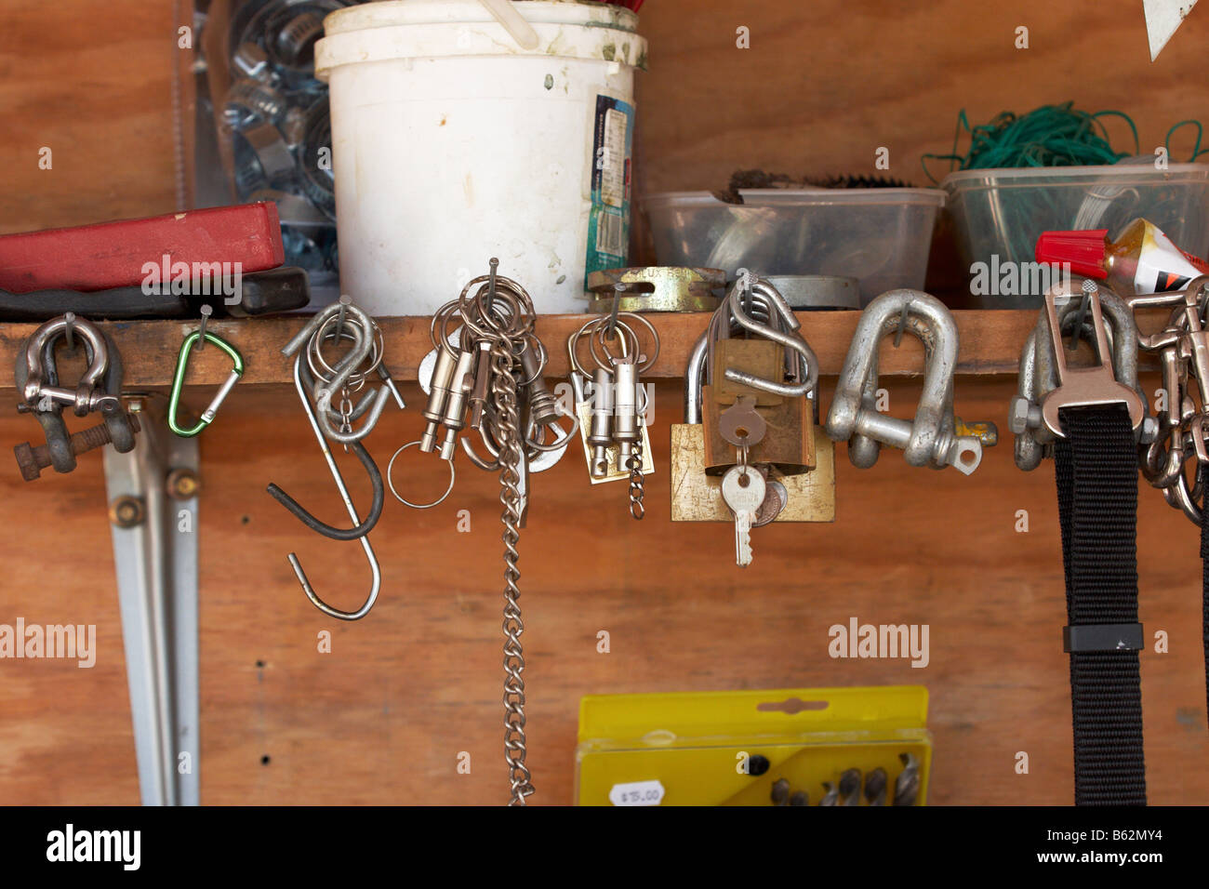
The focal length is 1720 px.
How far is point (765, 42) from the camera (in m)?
0.894
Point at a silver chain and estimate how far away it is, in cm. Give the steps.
Position in the image: (512, 574)
Opposite edges: (502, 338), (520, 802)
Size in pixels = √((520 − 502)² + (802 − 338)²) = 464 px
Physical size ≈ 18.2 cm
Depth = focal length × physical size / size in pixels = 1720 × 18.2 / 464 = 67.5 cm
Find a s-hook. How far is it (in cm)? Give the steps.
Position in the image: (349, 506)
Opposite edges: (300, 356), (355, 619)
Size in pixels = √((355 − 300)² + (619 − 356)²) = 269 px
Physical size ≈ 10.8 cm
Depth = focal length × physical size / size in pixels = 1720 × 10.8 / 269 = 69.1 cm
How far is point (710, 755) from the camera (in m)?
0.873
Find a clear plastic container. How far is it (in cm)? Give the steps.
Position in the image: (802, 232)
Opposite edges: (652, 228), (930, 237)
Size in pixels = √((930 − 652)² + (237 − 228)²) = 278 px
Physical size ≈ 12.4 cm
Depth = focal length × physical size / size in pixels = 1720 × 12.4 / 278 = 76.7 cm
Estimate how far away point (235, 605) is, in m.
0.903
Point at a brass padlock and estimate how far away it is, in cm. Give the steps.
Position in the image: (775, 419)
Opposite edges: (756, 524), (758, 280)
Size in pixels = √((758 − 756)² + (524 − 280)²) = 244 px
Physical size ≈ 9.6 cm
Depth = focal length × physical size / size in pixels = 1720 × 9.6 / 244 = 67.7 cm
